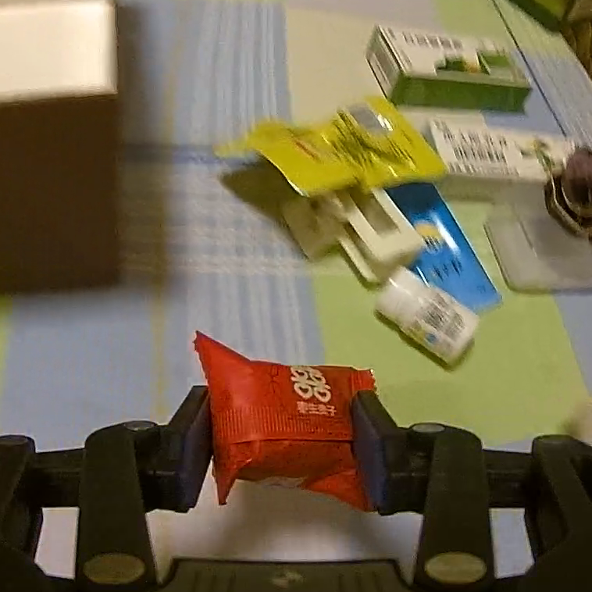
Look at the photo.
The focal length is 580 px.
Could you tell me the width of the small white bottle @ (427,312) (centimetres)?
About 2.7 centimetres.
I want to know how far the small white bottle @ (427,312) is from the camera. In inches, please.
About 10.6 inches.
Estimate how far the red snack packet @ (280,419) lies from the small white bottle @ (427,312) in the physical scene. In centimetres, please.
About 15.2 centimetres.
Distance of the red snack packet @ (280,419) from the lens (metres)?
About 0.134 metres.
